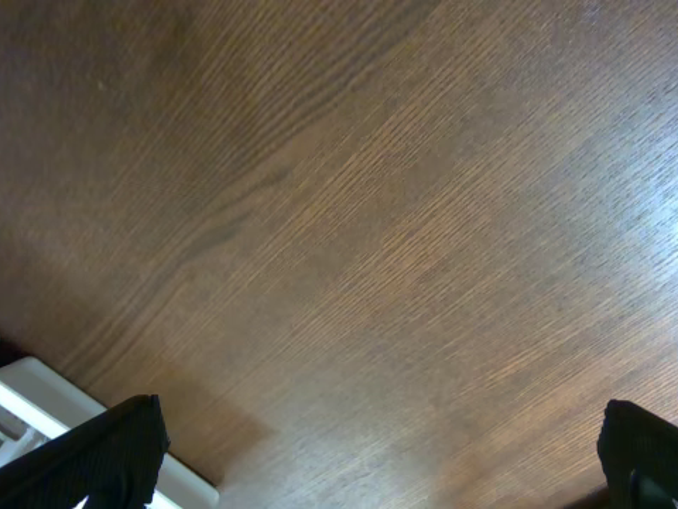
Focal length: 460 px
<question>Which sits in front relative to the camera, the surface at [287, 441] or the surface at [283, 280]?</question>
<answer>The surface at [283, 280] is the nearer one.</answer>
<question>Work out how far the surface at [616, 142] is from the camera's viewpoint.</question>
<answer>Maybe 22.4 cm.</answer>
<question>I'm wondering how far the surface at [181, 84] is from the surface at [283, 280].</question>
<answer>Roughly 12.6 cm.</answer>
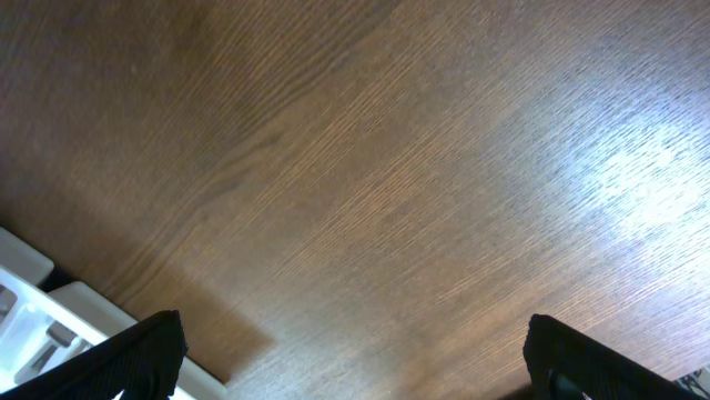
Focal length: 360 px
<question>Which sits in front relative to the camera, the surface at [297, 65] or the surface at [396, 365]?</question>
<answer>The surface at [297, 65] is the nearer one.</answer>
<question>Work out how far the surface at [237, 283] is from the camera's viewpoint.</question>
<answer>Maybe 32.0 cm.</answer>
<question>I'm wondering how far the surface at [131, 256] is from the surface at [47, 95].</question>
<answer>Roughly 14.4 cm.</answer>
